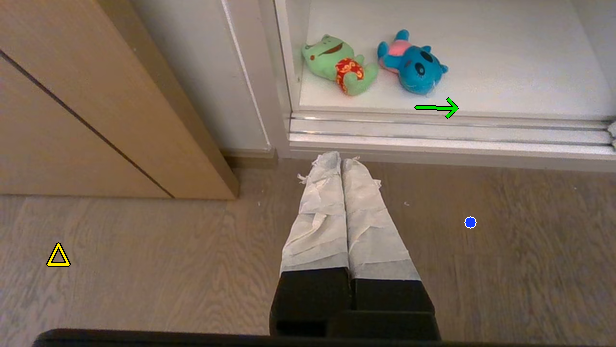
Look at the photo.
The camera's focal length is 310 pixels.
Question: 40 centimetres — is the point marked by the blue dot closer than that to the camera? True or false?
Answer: False.

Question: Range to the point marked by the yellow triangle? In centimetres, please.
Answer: Approx. 74.9 centimetres.

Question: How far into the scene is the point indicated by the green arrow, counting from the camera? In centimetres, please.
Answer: Approx. 76.9 centimetres.

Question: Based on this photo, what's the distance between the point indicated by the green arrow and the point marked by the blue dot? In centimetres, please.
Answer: Approx. 27.8 centimetres.

